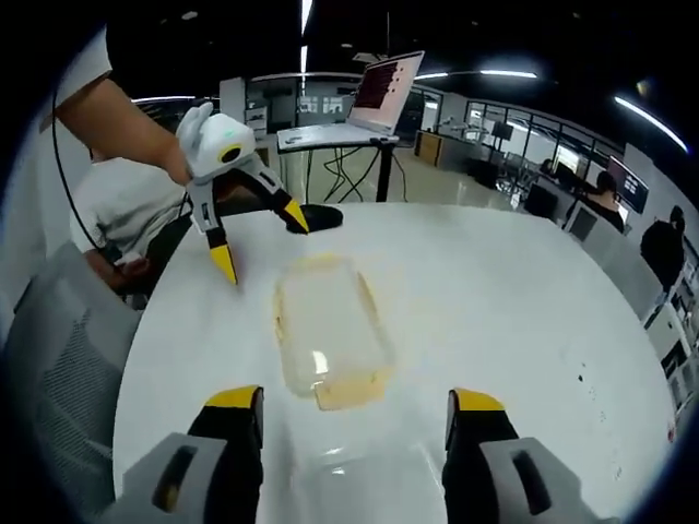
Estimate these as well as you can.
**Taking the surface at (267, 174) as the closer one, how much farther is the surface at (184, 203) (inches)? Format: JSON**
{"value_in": 13.2}

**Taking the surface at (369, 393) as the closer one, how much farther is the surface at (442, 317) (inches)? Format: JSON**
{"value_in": 2.9}

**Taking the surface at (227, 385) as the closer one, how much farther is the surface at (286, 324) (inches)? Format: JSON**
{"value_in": 2.5}

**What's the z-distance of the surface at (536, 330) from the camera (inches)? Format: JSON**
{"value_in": 9.8}

